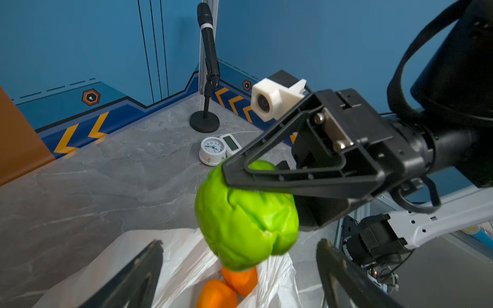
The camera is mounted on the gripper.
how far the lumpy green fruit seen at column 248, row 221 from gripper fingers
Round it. around 2 centimeters
